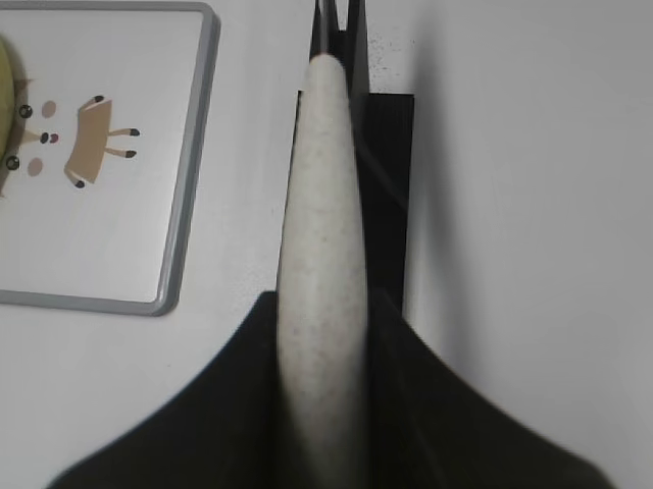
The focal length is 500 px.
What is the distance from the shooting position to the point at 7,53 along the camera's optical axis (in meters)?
0.370

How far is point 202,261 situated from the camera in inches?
12.84

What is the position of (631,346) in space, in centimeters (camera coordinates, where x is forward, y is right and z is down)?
(28.8, 17.3, 7.0)

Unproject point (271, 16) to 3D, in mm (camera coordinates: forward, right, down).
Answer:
(363, -41, -150)

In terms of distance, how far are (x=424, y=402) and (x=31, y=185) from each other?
0.348 meters

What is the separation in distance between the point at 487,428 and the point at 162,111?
327mm

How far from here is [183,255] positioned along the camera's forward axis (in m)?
0.328

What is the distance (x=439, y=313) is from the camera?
0.995 ft

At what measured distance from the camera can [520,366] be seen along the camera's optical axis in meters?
0.292

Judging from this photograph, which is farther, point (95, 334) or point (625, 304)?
point (95, 334)

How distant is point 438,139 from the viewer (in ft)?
1.080

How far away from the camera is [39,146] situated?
34.9 centimetres

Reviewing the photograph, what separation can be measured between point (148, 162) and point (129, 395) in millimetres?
150

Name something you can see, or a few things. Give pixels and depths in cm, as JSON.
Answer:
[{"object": "knife stand", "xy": [383, 173], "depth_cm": 25.7}]

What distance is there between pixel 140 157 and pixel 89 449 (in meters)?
0.186

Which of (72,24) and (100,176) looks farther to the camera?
(72,24)

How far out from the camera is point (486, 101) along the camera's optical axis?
33.2 cm

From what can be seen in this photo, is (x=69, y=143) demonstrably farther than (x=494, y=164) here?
Yes
